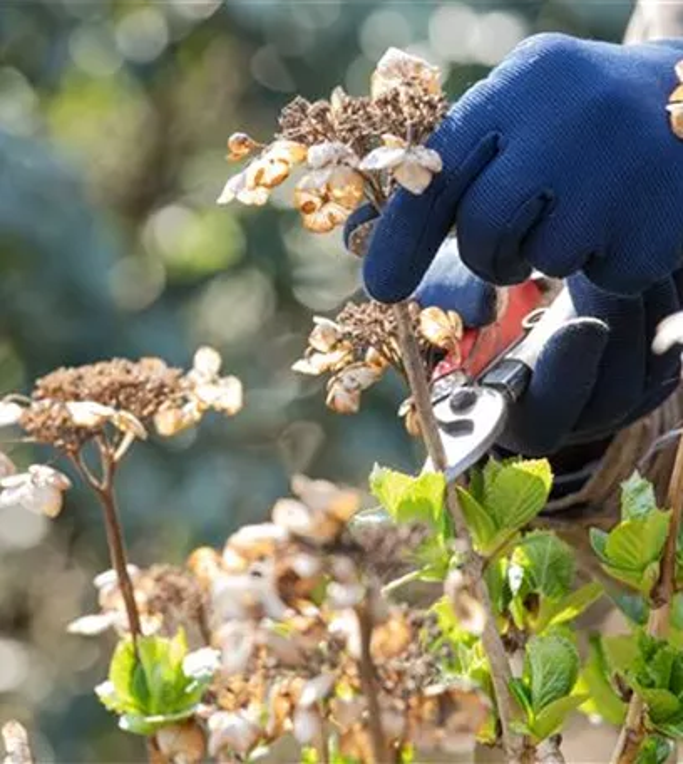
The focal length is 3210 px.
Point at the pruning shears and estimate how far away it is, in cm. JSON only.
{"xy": [492, 376], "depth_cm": 132.6}
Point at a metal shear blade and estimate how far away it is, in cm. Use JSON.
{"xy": [469, 426], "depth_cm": 124.3}
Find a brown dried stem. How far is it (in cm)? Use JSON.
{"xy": [112, 528], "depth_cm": 124.0}
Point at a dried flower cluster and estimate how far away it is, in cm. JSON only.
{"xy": [349, 144], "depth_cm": 111.3}
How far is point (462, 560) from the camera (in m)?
1.140
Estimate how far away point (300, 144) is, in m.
1.127
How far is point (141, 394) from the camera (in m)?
1.266
